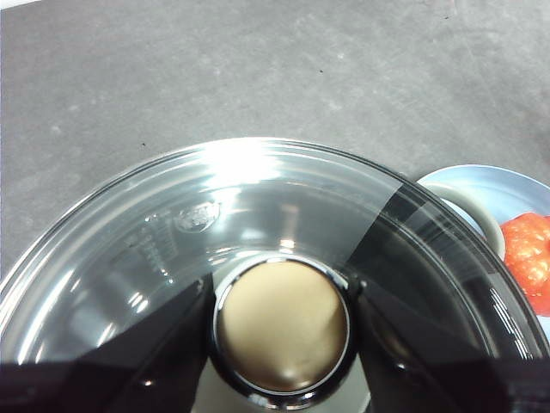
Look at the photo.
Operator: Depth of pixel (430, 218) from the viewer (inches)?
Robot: Somewhere near 7.5 inches.
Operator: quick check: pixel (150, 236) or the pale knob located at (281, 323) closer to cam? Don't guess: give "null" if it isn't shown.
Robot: The pale knob located at (281, 323) is nearer the lens.
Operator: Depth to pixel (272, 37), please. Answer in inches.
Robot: It's 20.0 inches away.
